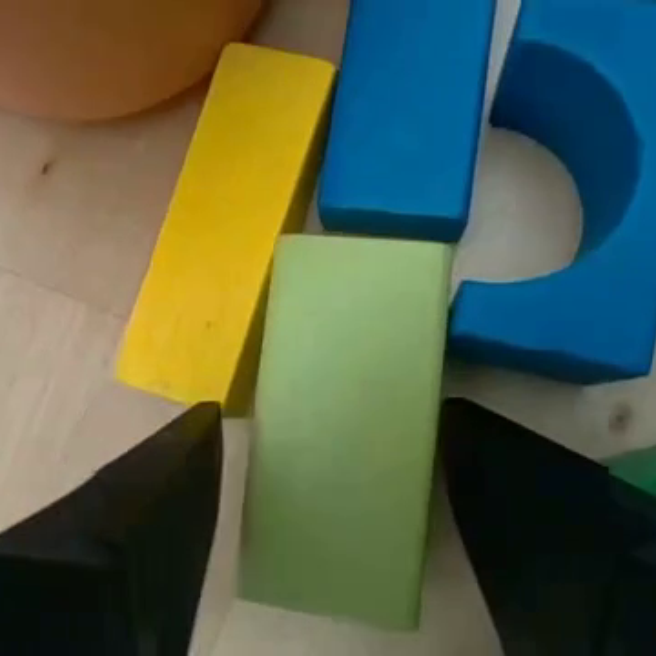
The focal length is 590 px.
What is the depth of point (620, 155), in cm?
9.8
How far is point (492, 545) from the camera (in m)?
0.09
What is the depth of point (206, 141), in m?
0.12
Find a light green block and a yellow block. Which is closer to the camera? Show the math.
Light green block: at (336, 438), depth ≈ 9.3 cm
Yellow block: at (228, 219), depth ≈ 11.4 cm
Comparison: 9.3 < 11.4
Closer to the camera: light green block
